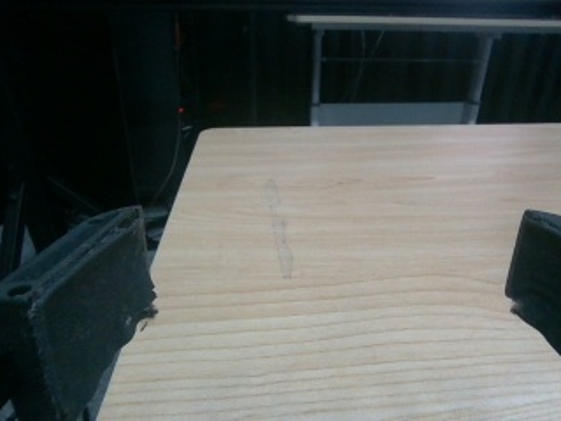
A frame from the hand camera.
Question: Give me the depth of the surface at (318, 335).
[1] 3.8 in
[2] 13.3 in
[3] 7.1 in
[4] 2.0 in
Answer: 3

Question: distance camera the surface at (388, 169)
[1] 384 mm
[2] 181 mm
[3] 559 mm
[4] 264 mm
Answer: 1

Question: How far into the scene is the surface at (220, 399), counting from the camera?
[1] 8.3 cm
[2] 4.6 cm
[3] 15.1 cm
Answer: 3

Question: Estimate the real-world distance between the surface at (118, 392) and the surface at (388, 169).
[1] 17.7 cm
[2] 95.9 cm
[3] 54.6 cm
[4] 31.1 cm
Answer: 4

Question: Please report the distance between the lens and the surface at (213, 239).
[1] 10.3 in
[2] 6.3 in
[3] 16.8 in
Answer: 1

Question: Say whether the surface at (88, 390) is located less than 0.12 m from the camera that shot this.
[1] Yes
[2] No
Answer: 1

